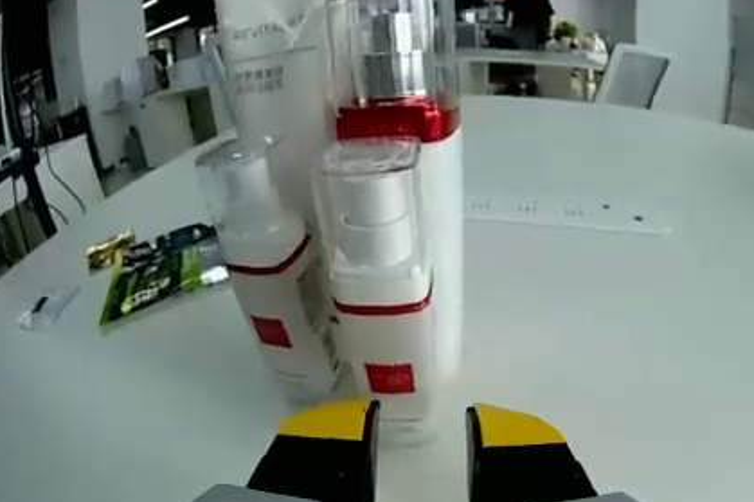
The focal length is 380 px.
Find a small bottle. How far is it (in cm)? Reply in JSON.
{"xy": [368, 191], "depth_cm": 9.6}
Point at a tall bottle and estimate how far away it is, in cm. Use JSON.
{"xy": [391, 31], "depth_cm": 10.6}
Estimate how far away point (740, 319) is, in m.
0.179
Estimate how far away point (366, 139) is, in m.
0.111
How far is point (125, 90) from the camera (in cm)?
274.6
